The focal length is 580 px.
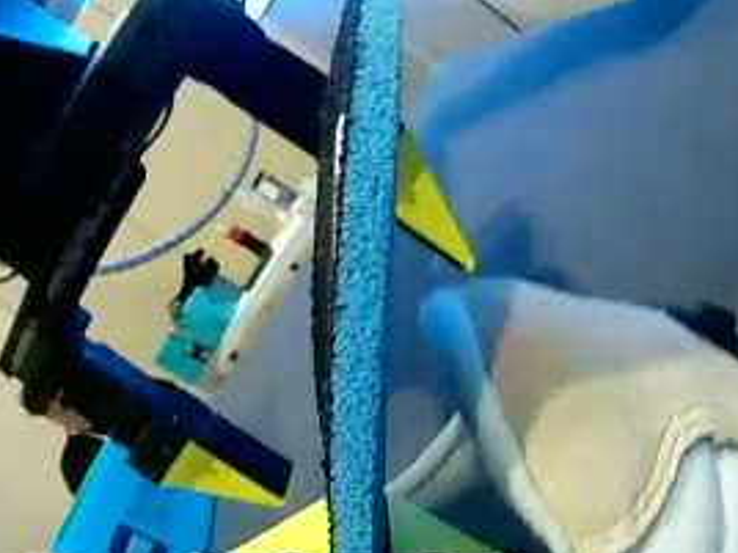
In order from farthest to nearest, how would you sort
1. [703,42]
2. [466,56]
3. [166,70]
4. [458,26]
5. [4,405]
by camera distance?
[4,405], [458,26], [466,56], [703,42], [166,70]

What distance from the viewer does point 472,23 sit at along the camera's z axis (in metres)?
2.001

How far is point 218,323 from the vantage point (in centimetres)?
186.7

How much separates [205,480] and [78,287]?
0.070 metres

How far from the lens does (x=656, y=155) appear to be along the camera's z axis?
10.69 inches

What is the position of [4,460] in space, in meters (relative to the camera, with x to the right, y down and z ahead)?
(-1.613, 0.819, 2.121)

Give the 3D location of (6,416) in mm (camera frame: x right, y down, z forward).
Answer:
(-1651, 643, 2236)

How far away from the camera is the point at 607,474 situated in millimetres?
71

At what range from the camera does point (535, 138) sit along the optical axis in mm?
424

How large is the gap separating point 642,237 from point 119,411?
8.98 inches

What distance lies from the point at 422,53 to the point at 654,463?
2172 mm

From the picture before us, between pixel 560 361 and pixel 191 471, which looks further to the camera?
pixel 191 471

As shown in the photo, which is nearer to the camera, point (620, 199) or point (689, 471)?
point (689, 471)

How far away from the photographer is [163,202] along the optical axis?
7.785 ft

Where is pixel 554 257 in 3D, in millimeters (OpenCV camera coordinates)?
(103, -11, 311)

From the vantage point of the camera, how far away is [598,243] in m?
0.279

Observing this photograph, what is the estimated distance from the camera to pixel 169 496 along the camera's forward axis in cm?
57.6

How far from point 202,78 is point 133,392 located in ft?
0.305

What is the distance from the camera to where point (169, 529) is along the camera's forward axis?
0.526 meters

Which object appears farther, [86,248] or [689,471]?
[86,248]

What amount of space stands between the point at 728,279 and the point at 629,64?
0.221 metres

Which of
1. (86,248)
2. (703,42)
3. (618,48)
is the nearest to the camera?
(86,248)

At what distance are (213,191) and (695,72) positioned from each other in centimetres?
223.6
